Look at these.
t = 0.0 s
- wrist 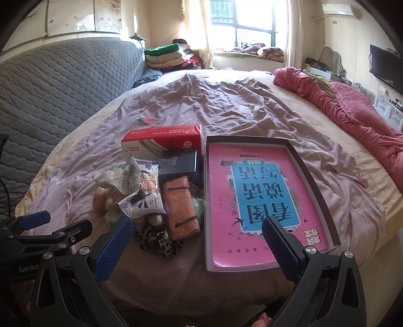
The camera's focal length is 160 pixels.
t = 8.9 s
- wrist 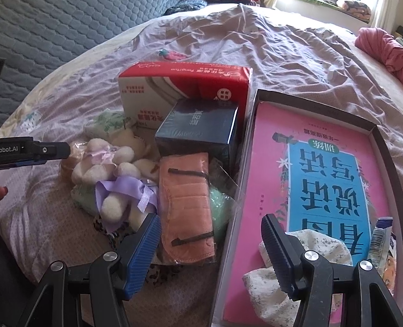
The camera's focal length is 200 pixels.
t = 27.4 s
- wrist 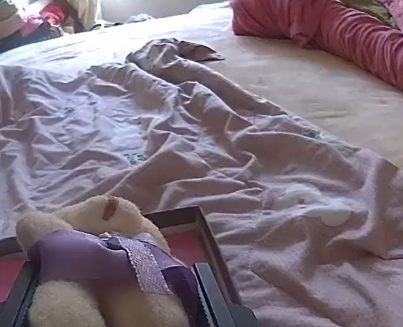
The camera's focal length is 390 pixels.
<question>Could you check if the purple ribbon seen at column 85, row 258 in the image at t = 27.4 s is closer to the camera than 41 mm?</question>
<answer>no</answer>
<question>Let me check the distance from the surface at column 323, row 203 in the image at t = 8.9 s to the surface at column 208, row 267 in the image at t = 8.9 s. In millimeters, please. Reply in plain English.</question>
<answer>~141 mm</answer>
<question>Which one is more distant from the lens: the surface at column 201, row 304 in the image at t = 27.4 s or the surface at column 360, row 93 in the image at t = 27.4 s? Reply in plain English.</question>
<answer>The more distant is the surface at column 360, row 93 in the image at t = 27.4 s.</answer>
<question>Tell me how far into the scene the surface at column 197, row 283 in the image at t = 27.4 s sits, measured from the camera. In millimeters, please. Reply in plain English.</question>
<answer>103 mm from the camera.</answer>
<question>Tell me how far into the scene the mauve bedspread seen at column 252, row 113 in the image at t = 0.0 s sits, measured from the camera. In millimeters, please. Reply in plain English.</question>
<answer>Its depth is about 566 mm.</answer>
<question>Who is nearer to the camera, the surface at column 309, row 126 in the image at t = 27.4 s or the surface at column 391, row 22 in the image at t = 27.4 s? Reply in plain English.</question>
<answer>The surface at column 309, row 126 in the image at t = 27.4 s is the nearer one.</answer>
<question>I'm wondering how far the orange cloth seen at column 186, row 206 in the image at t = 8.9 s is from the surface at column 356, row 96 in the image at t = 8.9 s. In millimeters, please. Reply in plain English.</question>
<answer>About 416 mm apart.</answer>
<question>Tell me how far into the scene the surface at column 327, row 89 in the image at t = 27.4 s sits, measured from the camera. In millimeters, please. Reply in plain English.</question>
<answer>The depth is 726 mm.</answer>
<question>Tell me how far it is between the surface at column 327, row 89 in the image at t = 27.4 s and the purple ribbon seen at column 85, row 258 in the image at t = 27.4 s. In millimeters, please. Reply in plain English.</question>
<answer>About 709 mm, straight-line.</answer>
